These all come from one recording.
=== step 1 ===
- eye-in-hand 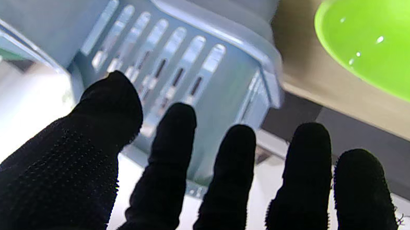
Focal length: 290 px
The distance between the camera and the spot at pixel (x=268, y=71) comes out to 26.8 cm.
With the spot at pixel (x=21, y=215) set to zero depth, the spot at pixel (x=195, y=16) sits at 18.8 cm.
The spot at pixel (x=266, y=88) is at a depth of 33.9 cm.
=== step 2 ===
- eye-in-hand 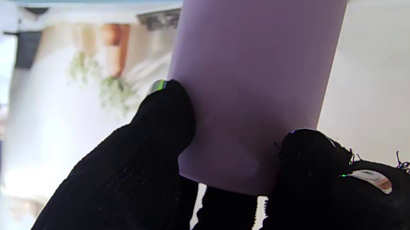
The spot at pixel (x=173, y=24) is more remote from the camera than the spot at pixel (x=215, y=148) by 50.1 cm.
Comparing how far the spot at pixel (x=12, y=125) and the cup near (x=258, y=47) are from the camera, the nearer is the cup near (x=258, y=47).
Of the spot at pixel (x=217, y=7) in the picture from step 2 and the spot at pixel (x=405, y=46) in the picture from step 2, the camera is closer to the spot at pixel (x=217, y=7) in the picture from step 2.
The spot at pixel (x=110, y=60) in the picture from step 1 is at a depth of 26.8 cm.
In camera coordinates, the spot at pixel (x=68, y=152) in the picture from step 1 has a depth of 6.7 cm.
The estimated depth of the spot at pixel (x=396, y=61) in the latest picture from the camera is 34.8 cm.
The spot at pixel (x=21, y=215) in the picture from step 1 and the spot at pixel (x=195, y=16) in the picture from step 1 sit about 21.5 cm from each other.
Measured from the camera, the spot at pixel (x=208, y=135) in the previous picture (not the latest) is 24.1 cm away.
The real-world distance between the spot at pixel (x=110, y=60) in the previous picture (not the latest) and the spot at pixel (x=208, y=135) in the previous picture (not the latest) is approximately 11.8 cm.
